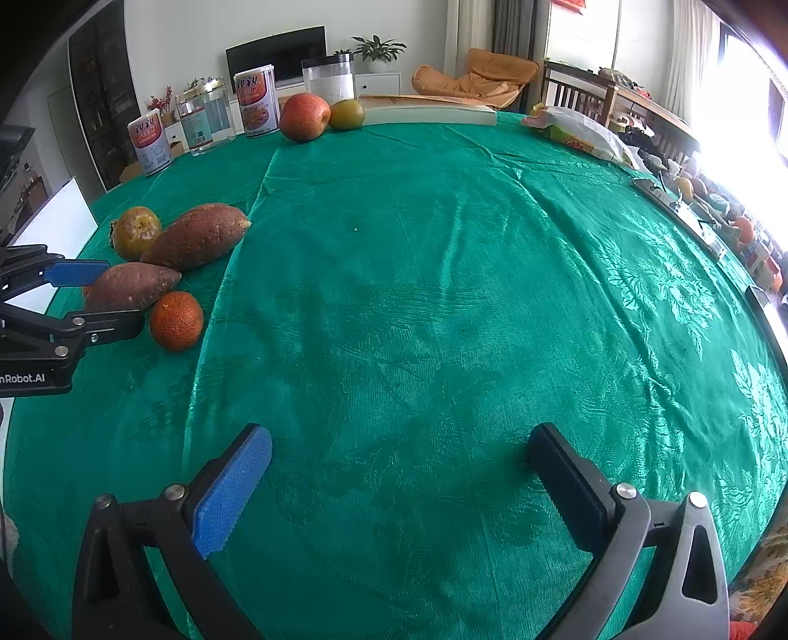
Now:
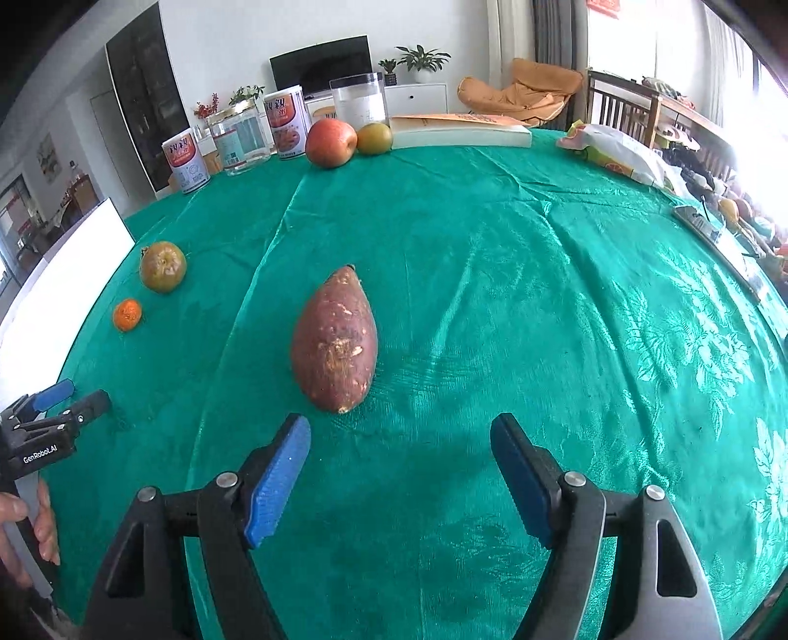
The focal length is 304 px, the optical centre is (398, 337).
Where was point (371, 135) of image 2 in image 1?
[343, 110]
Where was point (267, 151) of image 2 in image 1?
[232, 132]
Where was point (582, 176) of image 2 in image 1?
[547, 151]
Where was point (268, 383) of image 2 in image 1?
[271, 326]
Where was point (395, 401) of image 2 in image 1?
[414, 328]
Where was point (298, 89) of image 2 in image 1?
[270, 68]
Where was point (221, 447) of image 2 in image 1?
[223, 400]
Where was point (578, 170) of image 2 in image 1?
[542, 145]
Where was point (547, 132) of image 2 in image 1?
[509, 114]
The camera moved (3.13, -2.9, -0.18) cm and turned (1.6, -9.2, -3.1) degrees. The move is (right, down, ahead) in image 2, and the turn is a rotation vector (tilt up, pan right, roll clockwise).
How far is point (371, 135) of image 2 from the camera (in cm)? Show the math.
Same point in image 1: (343, 110)
Lens distortion: too large to triangulate
Depth ~ 32.3 cm
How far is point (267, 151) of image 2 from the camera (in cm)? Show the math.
Same point in image 1: (232, 132)
Lens distortion: too large to triangulate
Depth ~ 42.0 cm
